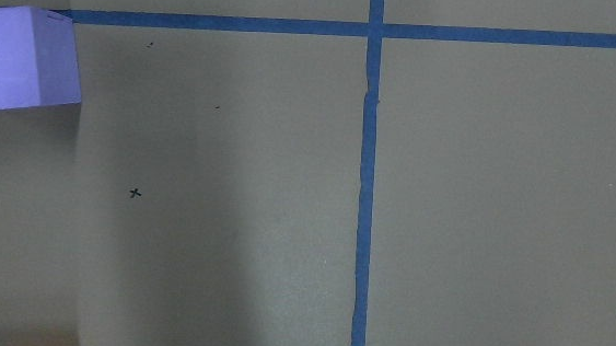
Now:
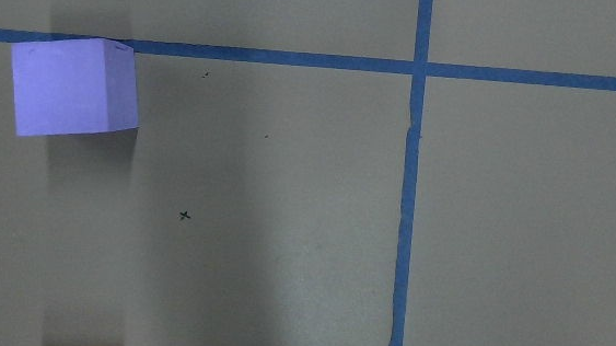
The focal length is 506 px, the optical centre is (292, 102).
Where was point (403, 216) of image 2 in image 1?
[362, 184]
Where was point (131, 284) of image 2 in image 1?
[83, 266]
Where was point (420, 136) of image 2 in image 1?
[378, 101]
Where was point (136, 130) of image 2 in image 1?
[79, 105]
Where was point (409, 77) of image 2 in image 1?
[365, 39]
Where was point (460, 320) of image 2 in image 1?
[424, 288]
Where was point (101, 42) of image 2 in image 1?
[28, 10]
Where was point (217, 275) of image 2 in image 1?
[172, 253]
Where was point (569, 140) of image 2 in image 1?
[532, 100]
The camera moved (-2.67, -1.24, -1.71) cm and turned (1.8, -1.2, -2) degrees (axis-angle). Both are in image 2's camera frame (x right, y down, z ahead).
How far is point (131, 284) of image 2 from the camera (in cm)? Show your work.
Match in image 1: (83, 266)
Lens distortion: small
Without the rotation = (83, 266) rotated by (-1.8, 1.2, 2) degrees = (87, 275)
Shift in x = 87 − 131 = -44 px
Pixels from centre = 87 − 292 = -205 px
Depth = (focal length × move right − pixels from centre × move ahead) ÷ shift = (506 × (-2.67) − (-205) × (-1.71)) ÷ (-44) = (-1351.02 − 350.55) ÷ (-44) = -1701.57 ÷ (-44) = 38.7 cm
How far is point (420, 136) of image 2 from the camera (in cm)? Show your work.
Match in image 1: (378, 101)
Lens distortion: small
Without the rotation = (378, 101) rotated by (-1.8, 1.2, 2) degrees = (389, 120)
Shift in x = 389 − 420 = -31 px
Pixels from centre = 389 − 292 = 97 px
Depth = (focal length × move right − pixels from centre × move ahead) ÷ shift = (506 × (-2.67) − 97 × (-1.71)) ÷ (-31) = (-1351.02 − (-165.87)) ÷ (-31) = -1185.15 ÷ (-31) = 38.2 cm
